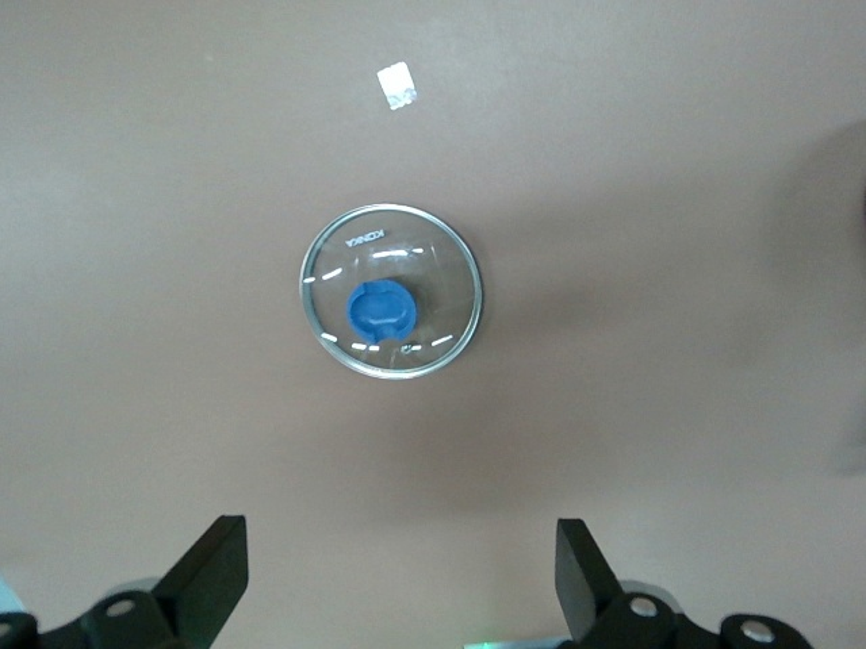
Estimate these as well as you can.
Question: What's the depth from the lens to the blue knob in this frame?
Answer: 450 mm or so.

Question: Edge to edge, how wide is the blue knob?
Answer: I'd put it at 60 mm.

